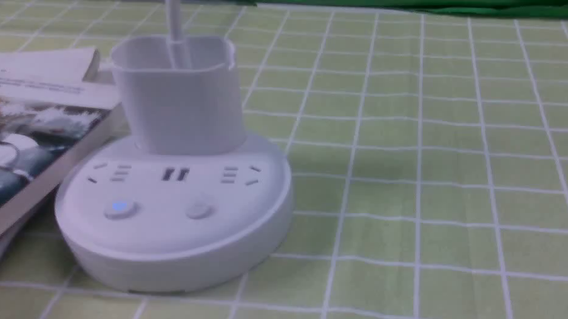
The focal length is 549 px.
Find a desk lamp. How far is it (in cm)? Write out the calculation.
Location: (170, 230)
Opposite edges: (113, 67), (216, 285)
Size in the image = √((216 - 113)² + (285 - 67)²) = 241 px
True size ≈ 13.5 cm
Depth = focal length × true size / size in the image = 549 × 13.5 / 241 = 30.8 cm
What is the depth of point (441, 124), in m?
0.433
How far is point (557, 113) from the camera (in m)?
0.448
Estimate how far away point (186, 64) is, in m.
0.323
